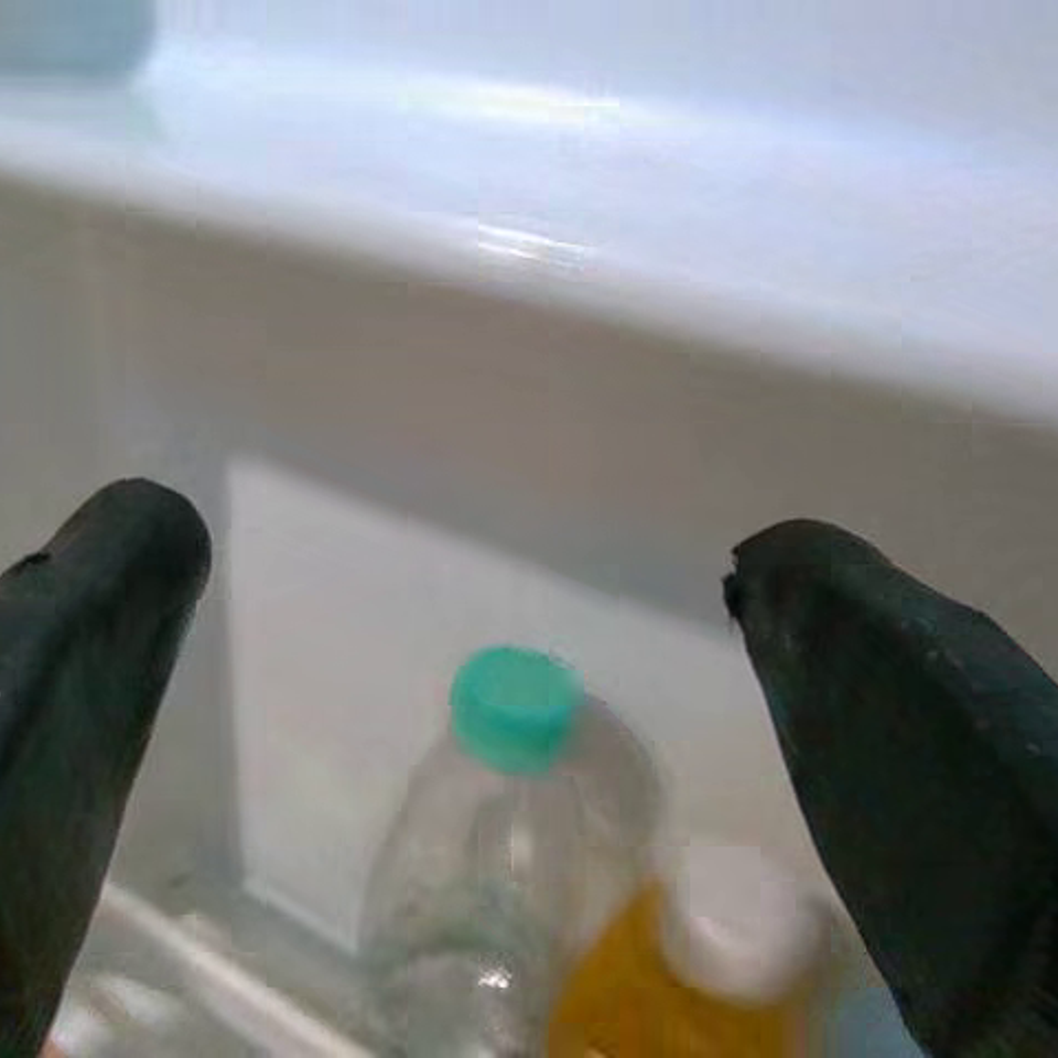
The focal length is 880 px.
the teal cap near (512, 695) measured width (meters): 0.027
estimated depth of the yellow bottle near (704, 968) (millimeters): 175
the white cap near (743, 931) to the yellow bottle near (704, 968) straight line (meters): 0.012
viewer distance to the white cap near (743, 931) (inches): 6.8
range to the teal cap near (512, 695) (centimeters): 18.8
